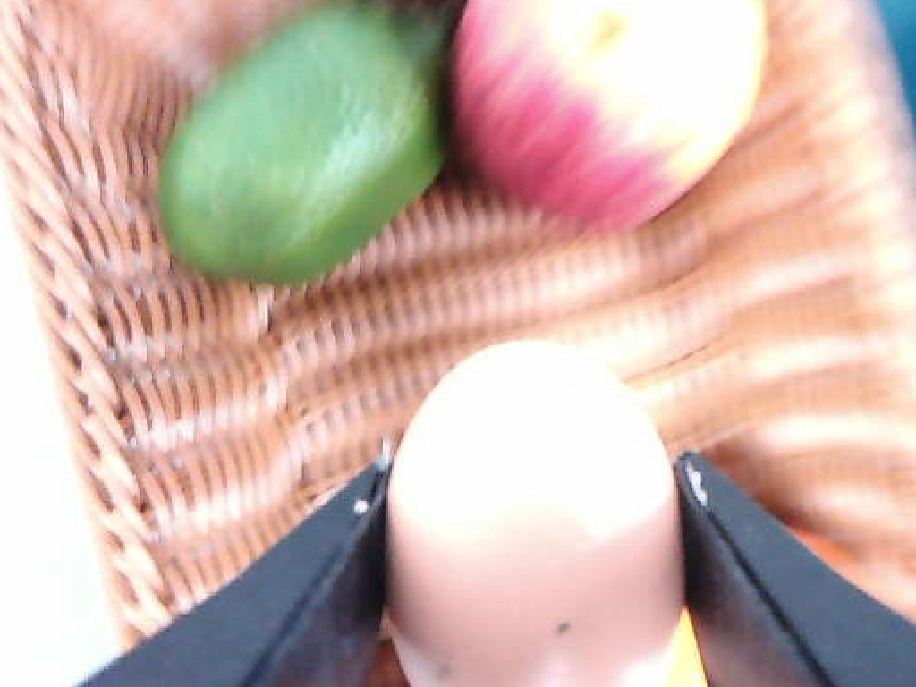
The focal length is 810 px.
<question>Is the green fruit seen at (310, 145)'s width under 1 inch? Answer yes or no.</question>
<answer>no</answer>
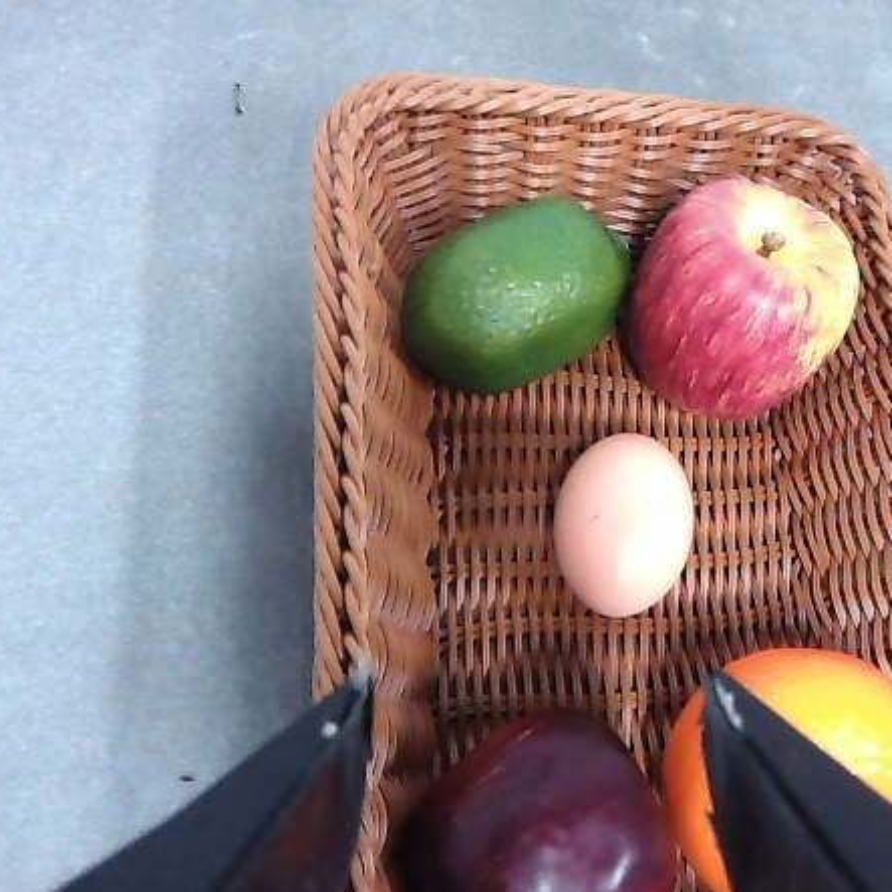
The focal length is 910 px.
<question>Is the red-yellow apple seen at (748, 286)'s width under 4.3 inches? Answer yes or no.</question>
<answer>yes</answer>
